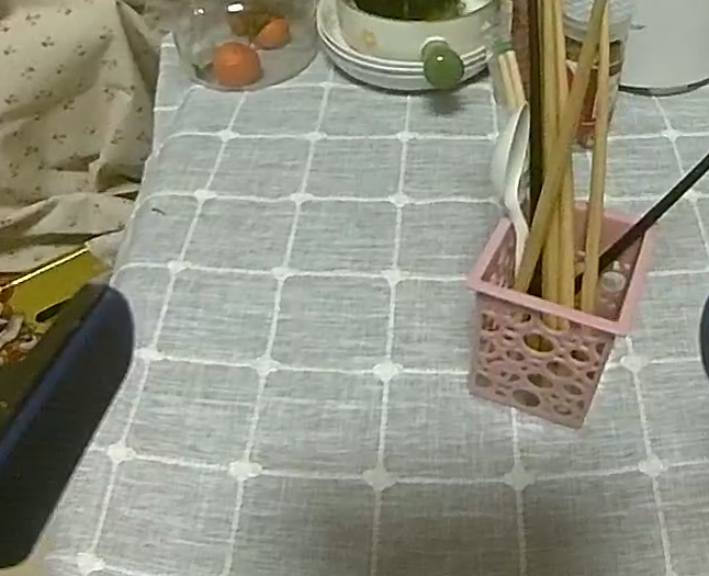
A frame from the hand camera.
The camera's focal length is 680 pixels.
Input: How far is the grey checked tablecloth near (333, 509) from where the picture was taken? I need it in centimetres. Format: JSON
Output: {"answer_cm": 33.6}
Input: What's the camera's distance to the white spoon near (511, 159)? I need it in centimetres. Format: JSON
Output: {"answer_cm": 31.4}
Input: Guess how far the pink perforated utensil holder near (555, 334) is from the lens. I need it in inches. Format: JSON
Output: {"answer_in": 11.7}
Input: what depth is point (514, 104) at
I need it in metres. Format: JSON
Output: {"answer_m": 0.312}
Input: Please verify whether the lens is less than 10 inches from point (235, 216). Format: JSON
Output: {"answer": false}
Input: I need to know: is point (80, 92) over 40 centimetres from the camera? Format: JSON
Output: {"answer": true}
